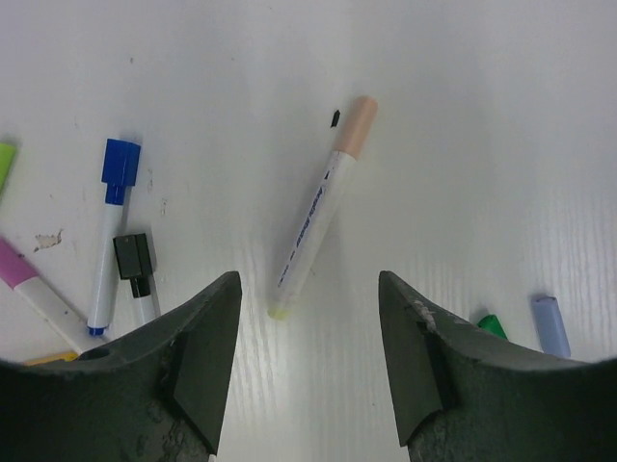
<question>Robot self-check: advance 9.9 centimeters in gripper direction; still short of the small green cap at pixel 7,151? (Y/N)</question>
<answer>N</answer>
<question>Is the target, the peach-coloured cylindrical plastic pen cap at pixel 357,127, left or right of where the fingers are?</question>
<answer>right</answer>
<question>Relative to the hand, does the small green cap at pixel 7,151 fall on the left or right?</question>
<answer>left</answer>
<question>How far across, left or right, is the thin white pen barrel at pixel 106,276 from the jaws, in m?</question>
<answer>left: 0.107 meters</answer>
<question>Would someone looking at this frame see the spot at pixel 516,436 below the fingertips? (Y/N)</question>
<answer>Y</answer>
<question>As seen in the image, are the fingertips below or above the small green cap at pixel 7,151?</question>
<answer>below</answer>
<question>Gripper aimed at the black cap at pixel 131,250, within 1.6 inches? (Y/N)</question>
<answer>N</answer>
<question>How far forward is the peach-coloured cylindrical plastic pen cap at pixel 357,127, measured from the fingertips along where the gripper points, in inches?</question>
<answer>3.3 inches</answer>
